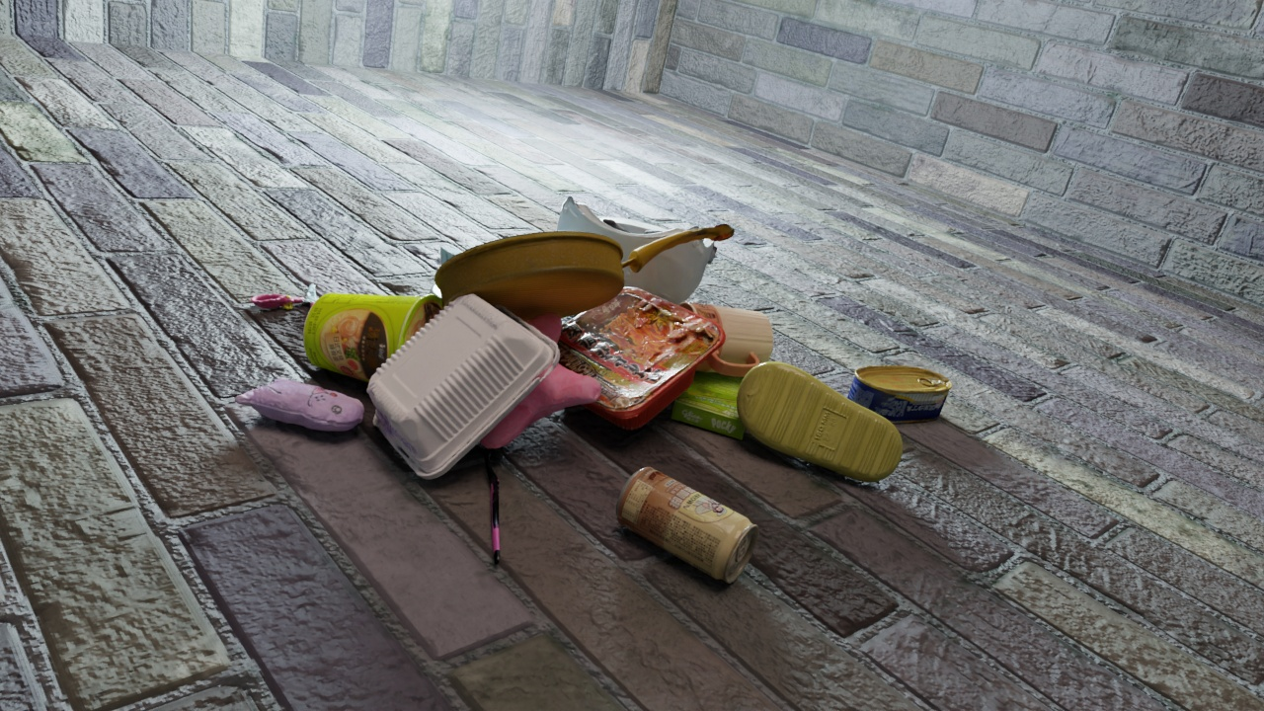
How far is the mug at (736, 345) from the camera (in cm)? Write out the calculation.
Edge pixels: (683, 304), (769, 359)
Physical size ≈ 12.3 cm
Size in pixels = √((769 − 683)² + (359 − 304)²) = 102 px
Focal length ≈ 910 px
Depth = focal length × physical size ÷ size in pixels = 910 × 12.3 ÷ 102 = 109.7 cm
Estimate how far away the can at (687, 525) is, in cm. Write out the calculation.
Edge pixels: (624, 487), (750, 559)
Physical size ≈ 12.6 cm
Size in pixels = √((750 − 624)² + (559 − 487)²) = 145 px
Depth = focal length × physical size ÷ size in pixels = 910 × 12.6 ÷ 145 = 79.1 cm
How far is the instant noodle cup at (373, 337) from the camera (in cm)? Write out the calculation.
Edge pixels: (309, 309), (440, 310)
Physical size ≈ 13.7 cm
Size in pixels = √((440 − 309)² + (310 − 309)²) = 131 px
Depth = focal length × physical size ÷ size in pixels = 910 × 13.7 ÷ 131 = 95.2 cm
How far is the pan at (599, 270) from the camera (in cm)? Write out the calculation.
Edge pixels: (466, 250), (729, 238)
Physical size ≈ 28.5 cm
Size in pixels = √((729 − 466)² + (250 − 238)²) = 263 px
Depth = focal length × physical size ÷ size in pixels = 910 × 28.5 ÷ 263 = 98.6 cm
